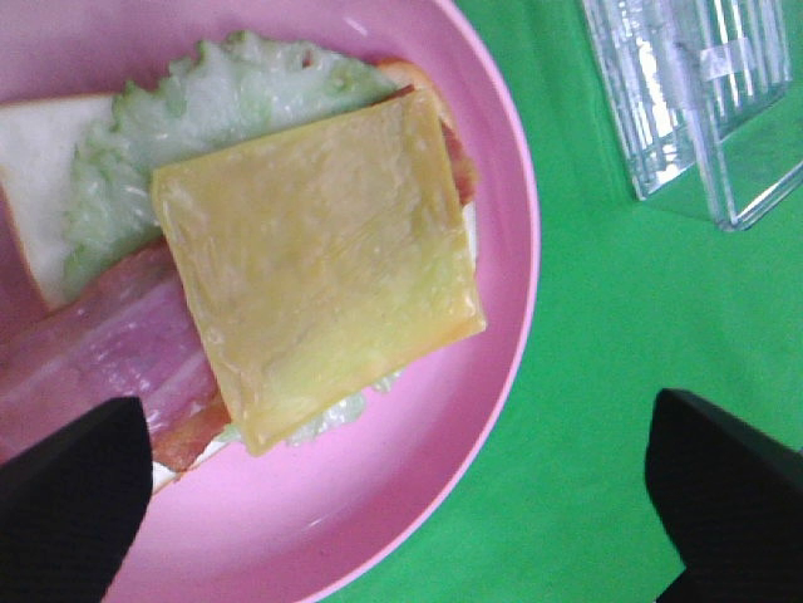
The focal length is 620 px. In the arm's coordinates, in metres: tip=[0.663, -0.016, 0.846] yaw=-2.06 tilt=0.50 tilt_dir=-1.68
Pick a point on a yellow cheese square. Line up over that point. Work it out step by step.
Yellow cheese square: pixel (320, 264)
Going straight down, the gripper lands at: (276, 332)
Offset right in the picture ≈ 0.014 m
Offset up in the picture ≈ 0.020 m
Picture right, in the arm's axes = (cos(yaw), sin(yaw)) = (cos(-2.06), sin(-2.06)) = (-0.470, -0.883)
Picture up, in the arm's axes = (-sin(yaw), cos(yaw)) = (0.883, -0.470)
Move = offset right × picture right + offset up × picture up = 0.014 × (-0.470, -0.883) + 0.020 × (0.883, -0.470) = (0.011, -0.022) m
Target = tip + move = (0.663, -0.016) + (0.011, -0.022) = (0.674, -0.038) m
Distance to move = √(0.011² + (-0.022)²) = 0.025 m
Lined up already (within 0.02 m)? 0.025 ≥ 0.02, so no
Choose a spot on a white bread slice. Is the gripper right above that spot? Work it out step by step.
White bread slice: pixel (31, 165)
Going straight down, the gripper lands at: (276, 332)
Offset right in the picture ≈ -0.061 m
Offset up in the picture ≈ 0.049 m
Picture right, in the arm's axes = (cos(yaw), sin(yaw)) = (cos(-2.06), sin(-2.06)) = (-0.470, -0.883)
Picture up, in the arm's axes = (-sin(yaw), cos(yaw)) = (0.883, -0.470)
Move = offset right × picture right + offset up × picture up = -0.061 × (-0.470, -0.883) + 0.049 × (0.883, -0.470) = (0.072, 0.031) m
Target = tip + move = (0.663, -0.016) + (0.072, 0.031) = (0.735, 0.015) m
Distance to move = √(0.072² + 0.031²) = 0.078 m
Lined up (within 0.02 m)? 0.078 ≥ 0.02, so no
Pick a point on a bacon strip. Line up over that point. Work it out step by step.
Bacon strip: pixel (114, 346)
Going straight down, the gripper lands at: (276, 332)
Offset right in the picture ≈ -0.044 m
Offset up in the picture ≈ 0.000 m
Picture right, in the arm's axes = (cos(yaw), sin(yaw)) = (cos(-2.06), sin(-2.06)) = (-0.470, -0.883)
Picture up, in the arm's axes = (-sin(yaw), cos(yaw)) = (0.883, -0.470)
Move = offset right × picture right + offset up × picture up = -0.044 × (-0.470, -0.883) + 0.000 × (0.883, -0.470) = (0.021, 0.039) m
Target = tip + move = (0.663, -0.016) + (0.021, 0.039) = (0.684, 0.023) m
Distance to move = √(0.021² + 0.039²) = 0.044 m
Lined up already (within 0.02 m)? 0.044 ≥ 0.02, so no
